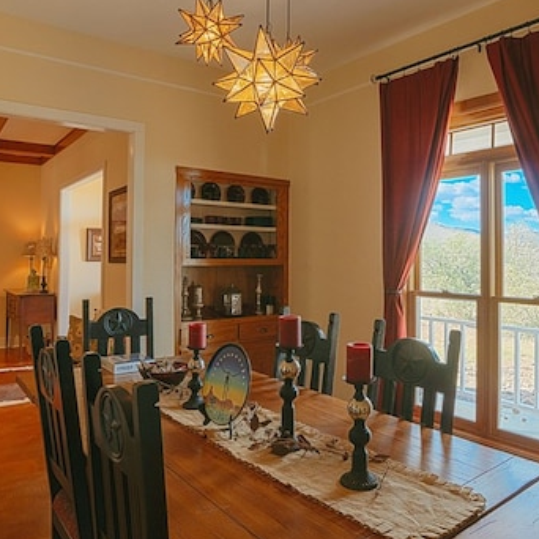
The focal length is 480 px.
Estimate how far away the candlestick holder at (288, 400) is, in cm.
154.4
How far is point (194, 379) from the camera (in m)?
1.954
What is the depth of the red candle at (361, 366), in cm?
128.1
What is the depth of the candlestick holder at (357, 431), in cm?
126.5
